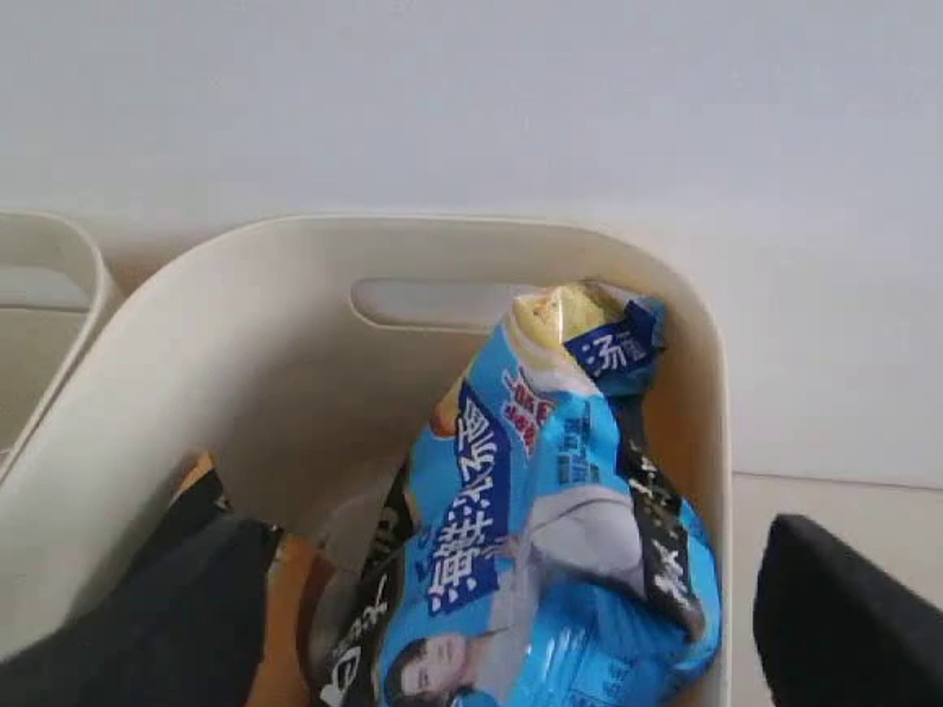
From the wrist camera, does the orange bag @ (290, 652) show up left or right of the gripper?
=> left
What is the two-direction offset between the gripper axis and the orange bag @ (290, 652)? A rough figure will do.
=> 6 cm to the left, 9 cm down
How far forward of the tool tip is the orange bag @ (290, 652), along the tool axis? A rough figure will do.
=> approx. 9 cm
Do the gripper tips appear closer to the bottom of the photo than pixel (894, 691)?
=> nope
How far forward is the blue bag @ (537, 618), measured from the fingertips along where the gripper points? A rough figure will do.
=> approx. 3 cm
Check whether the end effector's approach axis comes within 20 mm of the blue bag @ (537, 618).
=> nope
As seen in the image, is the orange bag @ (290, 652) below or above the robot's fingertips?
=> below
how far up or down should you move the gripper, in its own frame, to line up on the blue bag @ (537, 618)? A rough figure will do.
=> 3 cm down
